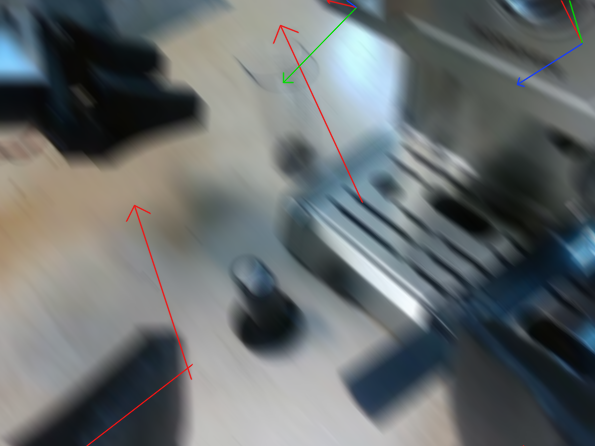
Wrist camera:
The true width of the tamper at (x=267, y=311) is 5 cm.
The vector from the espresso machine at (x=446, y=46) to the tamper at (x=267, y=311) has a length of 23 cm.
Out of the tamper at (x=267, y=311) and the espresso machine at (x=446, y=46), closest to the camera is the espresso machine.
